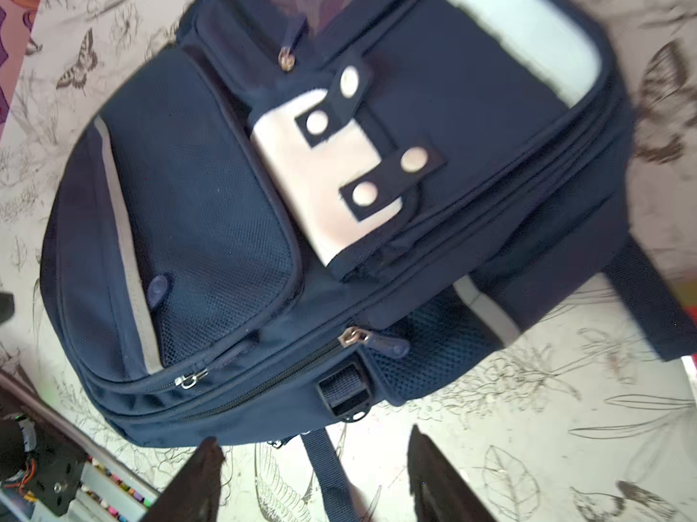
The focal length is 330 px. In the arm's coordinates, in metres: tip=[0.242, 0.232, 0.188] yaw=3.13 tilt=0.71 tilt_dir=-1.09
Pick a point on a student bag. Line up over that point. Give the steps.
Student bag: at (359, 215)
Going straight down, the gripper lands at: (373, 390)
Gap right in the picture ≈ -0.002 m
Gap up in the picture ≈ 0.091 m
Picture right, in the arm's axes = (cos(yaw), sin(yaw)) = (cos(3.13), sin(3.13)) = (-1.000, 0.012)
Picture up, in the arm's axes = (-sin(yaw), cos(yaw)) = (-0.012, -1.000)
Move = gap right × picture right + gap up × picture up = -0.002 × (-1.000, 0.012) + 0.091 × (-0.012, -1.000) = (0.001, -0.091) m
Target = tip + move = (0.242, 0.232) + (0.001, -0.091) = (0.243, 0.141) m
Length of the move = √(0.001² + (-0.091)²) = 0.091 m
Lined up to begin with (within 0.02 m)? 0.091 ≥ 0.02, so no
